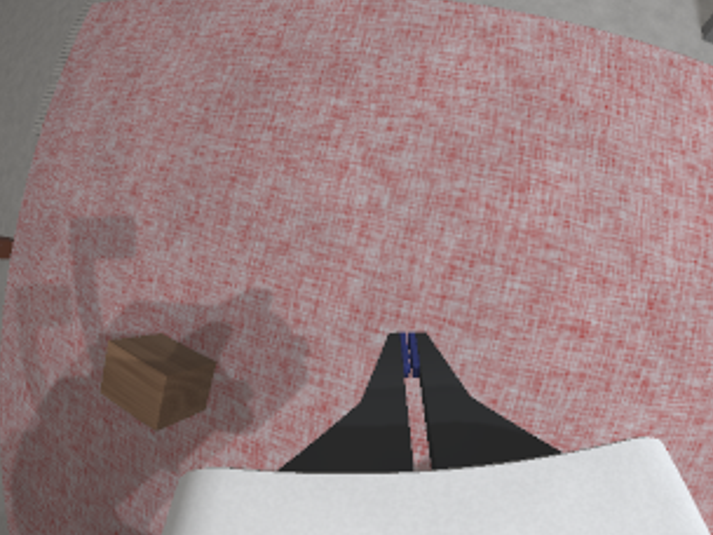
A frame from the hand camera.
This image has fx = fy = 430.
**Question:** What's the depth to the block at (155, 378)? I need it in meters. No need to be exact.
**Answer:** Approximately 0.21 m.

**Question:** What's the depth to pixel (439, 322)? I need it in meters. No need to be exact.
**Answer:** Approximately 0.23 m.

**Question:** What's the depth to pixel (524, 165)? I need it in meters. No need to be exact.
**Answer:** Approximately 0.22 m.

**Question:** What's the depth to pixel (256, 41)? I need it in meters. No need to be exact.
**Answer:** Approximately 0.26 m.

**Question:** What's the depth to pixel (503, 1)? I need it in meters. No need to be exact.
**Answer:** Approximately 1.08 m.

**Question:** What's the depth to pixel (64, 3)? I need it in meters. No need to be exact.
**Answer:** Approximately 1.59 m.

